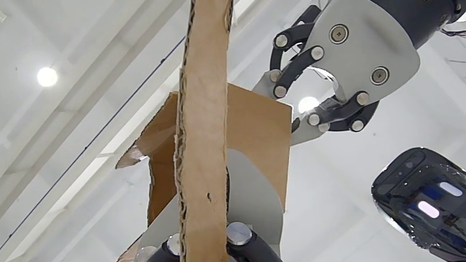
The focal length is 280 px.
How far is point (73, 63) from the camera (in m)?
3.671
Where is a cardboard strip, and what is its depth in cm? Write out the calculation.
Location: (201, 102)
Edges: (176, 137), (226, 138)
Span in pixels = sqrt((226 - 176)**2 + (138 - 137)**2) = 50 px
Real span ~ 1.6 cm
Distance = focal length * real span / span in pixels = 280 * 1.6 / 50 = 9.0 cm
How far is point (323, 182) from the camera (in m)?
3.733
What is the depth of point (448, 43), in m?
3.047
